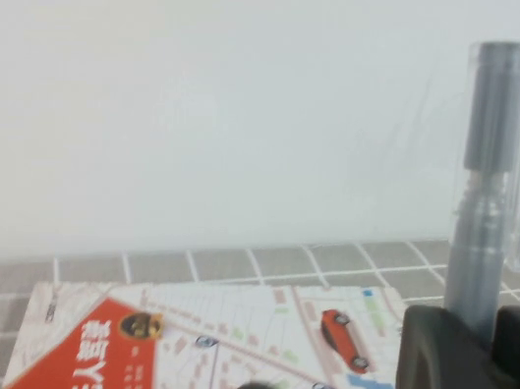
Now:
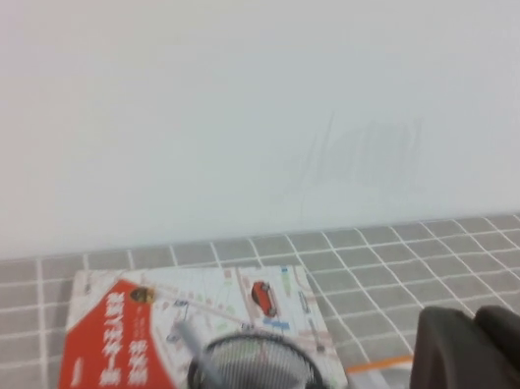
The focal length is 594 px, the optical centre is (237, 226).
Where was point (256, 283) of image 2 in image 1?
[326, 312]
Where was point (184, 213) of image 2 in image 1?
[210, 203]
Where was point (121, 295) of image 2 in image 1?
[106, 325]
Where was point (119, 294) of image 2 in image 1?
[103, 323]
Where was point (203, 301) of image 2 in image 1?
[244, 339]
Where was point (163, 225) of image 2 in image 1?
[178, 219]
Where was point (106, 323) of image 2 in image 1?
[76, 374]
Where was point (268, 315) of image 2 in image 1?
[355, 370]
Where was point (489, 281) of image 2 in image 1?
out of view
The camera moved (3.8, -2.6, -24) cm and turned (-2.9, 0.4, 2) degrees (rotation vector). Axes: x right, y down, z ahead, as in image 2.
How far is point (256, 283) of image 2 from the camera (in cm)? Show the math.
In image 1: (326, 312)
Lens distortion: small
Corrected for the turn = (326, 312) rotated by (2.9, -0.4, -2) degrees = (324, 278)
Disparity in x = 324 - 256 = 68 px
Pixels from centre = 324 - 237 = 87 px
Depth = (focal length · move right - pixels from centre · move ahead) / disparity = (594 · 3.8 - 87 · (-24)) / 68 = (2257.2 - (-2088)) / 68 = 4345.2 / 68 = 63.9 cm
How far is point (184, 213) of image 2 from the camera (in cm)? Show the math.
In image 1: (210, 203)
Lens distortion: small
Corrected for the turn = (210, 203) rotated by (2.9, -0.4, -2) degrees = (204, 174)
Disparity in y = 174 - 213 = -39 px
Pixels from centre = 174 - 226 = -52 px
Depth = (focal length · move down - pixels from centre · move ahead) / disparity = (594 · (-2.6) - (-52) · (-24)) / (-39) = (-1544.4 - 1248) / (-39) = -2792.4 / (-39) = 71.6 cm
